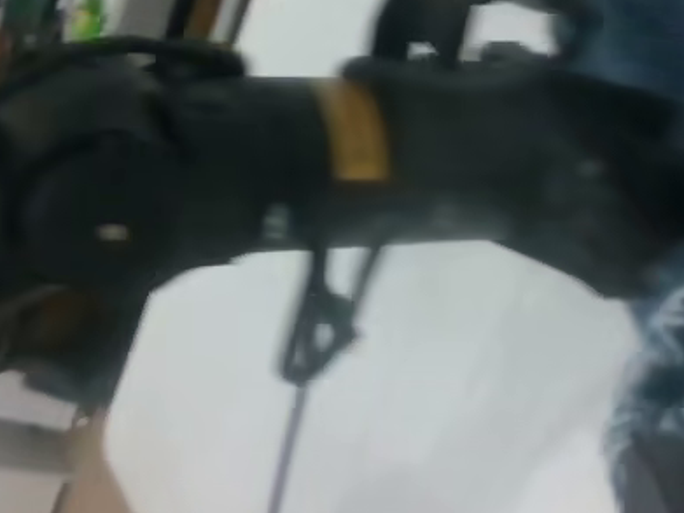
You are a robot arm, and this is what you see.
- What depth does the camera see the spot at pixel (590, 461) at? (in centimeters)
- Approximately 44.4 cm
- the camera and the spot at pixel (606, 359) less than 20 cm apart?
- No
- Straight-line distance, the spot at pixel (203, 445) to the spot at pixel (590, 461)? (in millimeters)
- Approximately 361 mm
